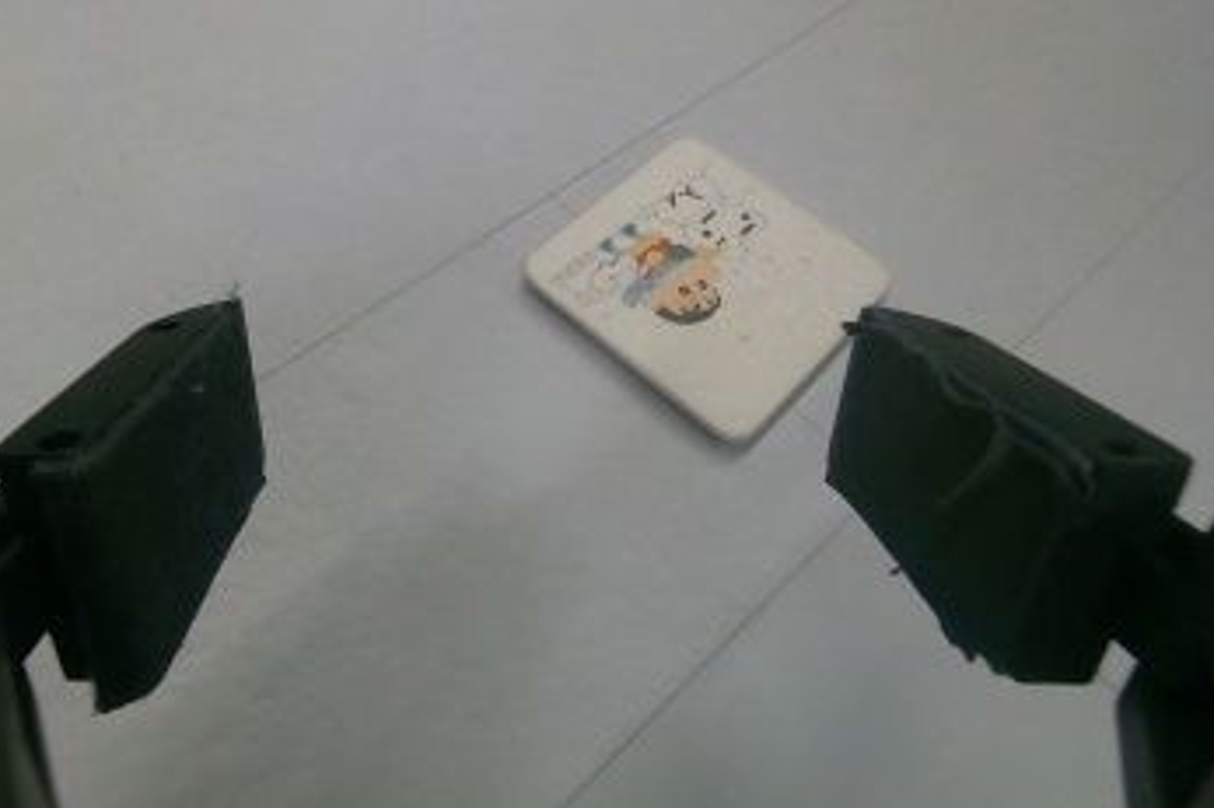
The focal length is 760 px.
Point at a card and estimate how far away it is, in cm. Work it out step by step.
Position in the image: (704, 278)
Opposite edges: (605, 196), (819, 366)
Size in pixels = √((819 - 605)² + (366 - 196)²) = 273 px
Physical size ≈ 5.7 cm
Depth = focal length · physical size / size in pixels = 760 · 5.7 / 273 = 15.9 cm
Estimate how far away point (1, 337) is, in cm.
14.8
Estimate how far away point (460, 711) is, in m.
0.118
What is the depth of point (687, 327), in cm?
14.8
